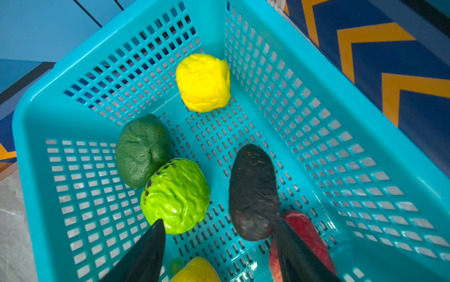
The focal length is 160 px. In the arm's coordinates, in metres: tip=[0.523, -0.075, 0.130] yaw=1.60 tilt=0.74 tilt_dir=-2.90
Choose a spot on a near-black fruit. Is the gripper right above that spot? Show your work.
Near-black fruit: at (253, 192)
Going straight down, the gripper lands at: (233, 211)
Error right in the image ~ 0.020 m
Error up in the image ~ 0.016 m
Image right, in the arm's axes = (cos(yaw), sin(yaw)) = (cos(1.60), sin(1.60)) = (-0.029, 1.000)
Image up, in the arm's axes = (-sin(yaw), cos(yaw)) = (-1.000, -0.029)
Move = error right * image right + error up * image up = 0.020 * (-0.029, 1.000) + 0.016 * (-1.000, -0.029) = (-0.017, 0.020) m
Goal = tip + move = (0.523, -0.075) + (-0.017, 0.020) = (0.506, -0.055) m
Length of the move = sqrt((-0.017)**2 + 0.020**2) = 0.026 m
Lined up (within 0.02 m)? 0.026 >= 0.02, so no
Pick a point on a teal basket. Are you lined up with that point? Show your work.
Teal basket: at (316, 121)
Going straight down, the gripper lands at: (233, 211)
Error right in the image ~ 0.077 m
Error up in the image ~ 0.074 m
Image right, in the arm's axes = (cos(yaw), sin(yaw)) = (cos(1.60), sin(1.60)) = (-0.029, 1.000)
Image up, in the arm's axes = (-sin(yaw), cos(yaw)) = (-1.000, -0.029)
Move = error right * image right + error up * image up = 0.077 * (-0.029, 1.000) + 0.074 * (-1.000, -0.029) = (-0.076, 0.075) m
Goal = tip + move = (0.523, -0.075) + (-0.076, 0.075) = (0.447, 0.000) m
Length of the move = sqrt((-0.076)**2 + 0.075**2) = 0.107 m
Lined up (within 0.02 m)? 0.107 >= 0.02, so no
